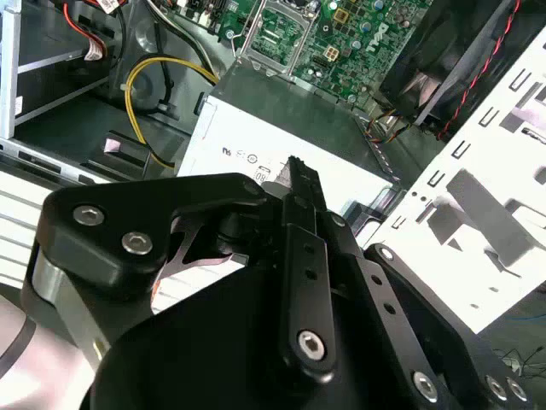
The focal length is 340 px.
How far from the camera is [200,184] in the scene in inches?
4.18

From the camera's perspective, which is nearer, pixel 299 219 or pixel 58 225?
pixel 58 225

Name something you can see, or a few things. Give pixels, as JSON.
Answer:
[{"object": "labelled power supply", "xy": [273, 128]}]

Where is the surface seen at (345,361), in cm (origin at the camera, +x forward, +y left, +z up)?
(7.4, -1.6, -3.5)

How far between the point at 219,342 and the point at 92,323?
0.026 meters

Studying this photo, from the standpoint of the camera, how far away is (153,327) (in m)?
0.062

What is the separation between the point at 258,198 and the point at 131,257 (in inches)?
2.01

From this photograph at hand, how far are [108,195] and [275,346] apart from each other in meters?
0.054

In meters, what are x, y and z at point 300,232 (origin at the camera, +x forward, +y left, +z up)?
(0.099, -0.008, -0.009)

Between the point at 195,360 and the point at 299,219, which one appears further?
the point at 299,219

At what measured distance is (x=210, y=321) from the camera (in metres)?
0.069

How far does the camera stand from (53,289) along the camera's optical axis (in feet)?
0.254

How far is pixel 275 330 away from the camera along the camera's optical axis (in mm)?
66

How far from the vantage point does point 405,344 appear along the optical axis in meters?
0.075

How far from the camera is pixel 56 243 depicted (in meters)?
0.071

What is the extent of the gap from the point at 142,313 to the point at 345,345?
0.047 metres

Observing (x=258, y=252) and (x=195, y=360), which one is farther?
(x=258, y=252)

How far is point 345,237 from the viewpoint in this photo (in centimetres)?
11.9
